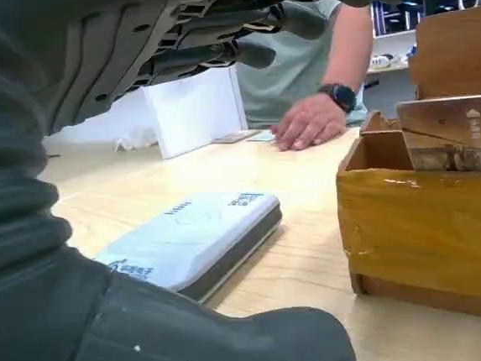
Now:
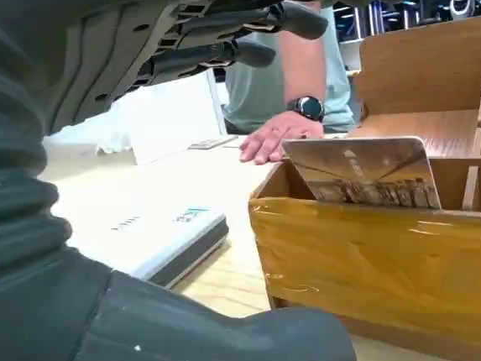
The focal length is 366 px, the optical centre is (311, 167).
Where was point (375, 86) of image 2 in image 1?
[432, 67]
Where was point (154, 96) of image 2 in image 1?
[179, 90]
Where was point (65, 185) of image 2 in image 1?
[93, 179]
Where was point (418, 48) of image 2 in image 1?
[480, 26]
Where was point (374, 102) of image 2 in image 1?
[429, 84]
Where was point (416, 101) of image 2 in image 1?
[475, 82]
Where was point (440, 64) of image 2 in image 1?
out of view
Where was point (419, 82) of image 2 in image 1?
[479, 62]
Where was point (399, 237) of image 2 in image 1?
out of view
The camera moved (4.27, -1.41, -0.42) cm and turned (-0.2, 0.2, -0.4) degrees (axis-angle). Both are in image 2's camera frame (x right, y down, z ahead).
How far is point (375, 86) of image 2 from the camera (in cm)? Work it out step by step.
Match in image 1: (432, 67)
Lens distortion: small
With the camera's turn undone = (432, 67) rotated by (0.2, -0.2, 0.4) degrees = (431, 67)
Parallax in x = 431 - 375 = 56 px
Pixels from centre = 431 - 311 = 120 px
Depth = (focal length * move right - pixels from centre * move ahead) / parallax = (366 * 4.27 - 120 * (-0.42)) / 56 = (1562.82 - (-50.4)) / 56 = 1613.22 / 56 = 28.8 cm
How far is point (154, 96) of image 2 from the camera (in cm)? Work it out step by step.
Match in image 1: (179, 90)
Lens distortion: small
With the camera's turn undone = (179, 90) rotated by (0.2, -0.2, 0.4) degrees = (178, 88)
Parallax in x = 178 - 154 = 24 px
Pixels from centre = 178 - 311 = -133 px
Depth = (focal length * move right - pixels from centre * move ahead) / parallax = (366 * 4.27 - (-133) * (-0.42)) / 24 = (1562.82 - 55.86) / 24 = 1506.96 / 24 = 62.8 cm
